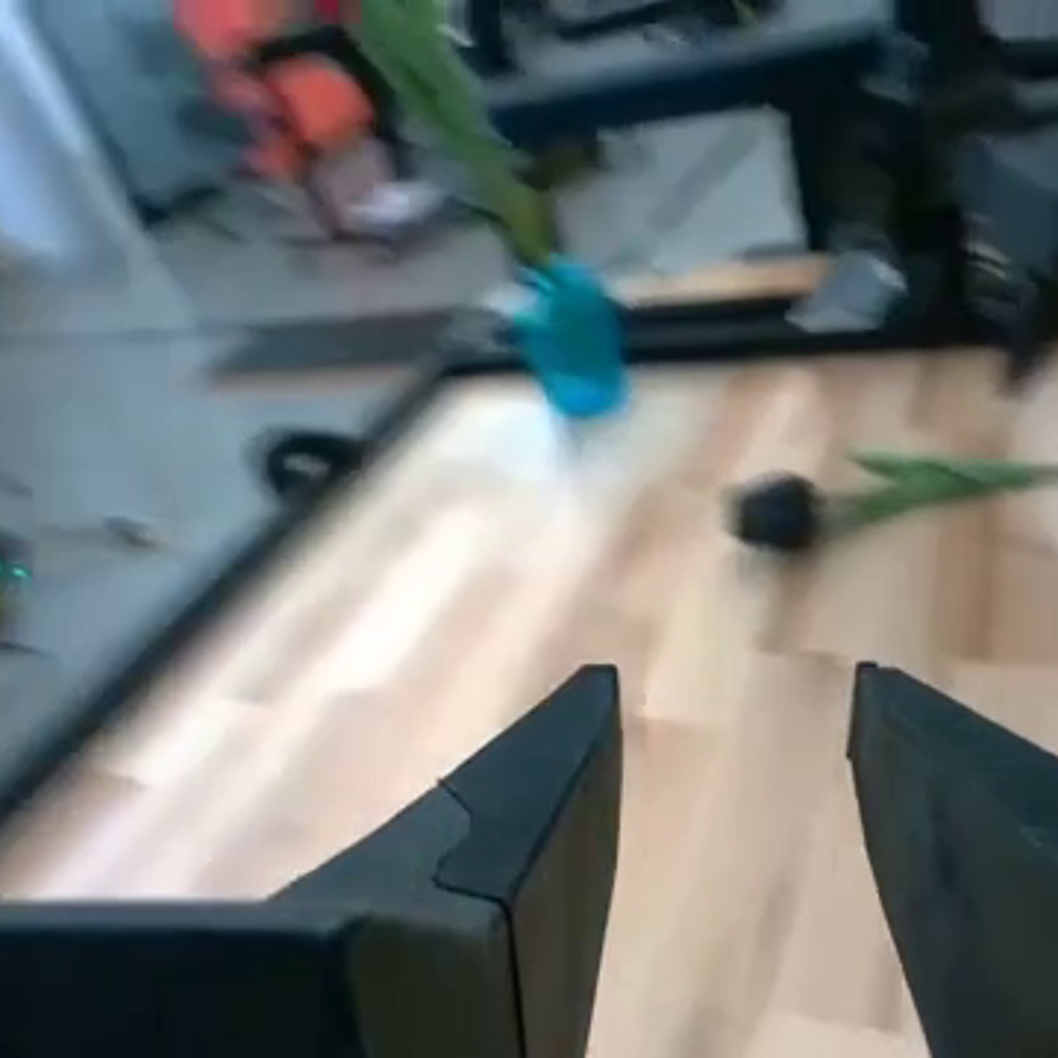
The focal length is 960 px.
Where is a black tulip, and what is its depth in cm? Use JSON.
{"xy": [777, 512], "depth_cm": 46.5}
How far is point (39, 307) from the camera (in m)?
5.075
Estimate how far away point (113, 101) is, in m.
5.115
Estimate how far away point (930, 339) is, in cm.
61.7
